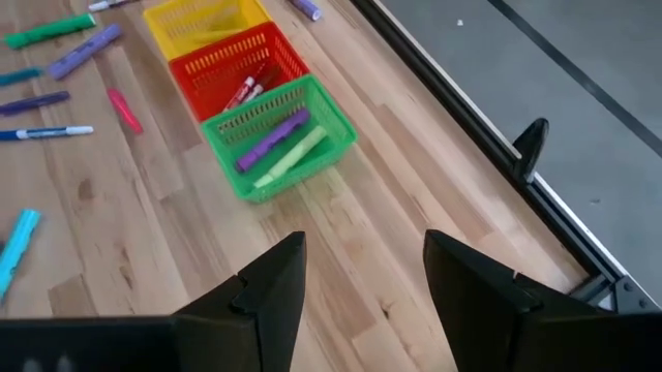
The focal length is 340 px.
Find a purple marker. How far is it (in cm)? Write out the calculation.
Position in the image: (65, 65)
Edges: (51, 74), (119, 27)
Apparent size = sqrt((119 - 51)**2 + (74 - 27)**2) = 83 px
Actual size ~ 11.9 cm
Distance from the camera = focal length * actual size / apparent size = 340 * 11.9 / 83 = 48.7 cm
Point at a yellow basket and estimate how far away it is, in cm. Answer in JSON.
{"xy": [189, 24], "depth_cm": 50.8}
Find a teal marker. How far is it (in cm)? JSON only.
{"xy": [28, 218], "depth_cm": 38.5}
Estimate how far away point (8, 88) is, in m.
0.473
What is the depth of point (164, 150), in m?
0.441
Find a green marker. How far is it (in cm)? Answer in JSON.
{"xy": [63, 27], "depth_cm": 50.9}
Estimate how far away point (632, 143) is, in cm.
148.7
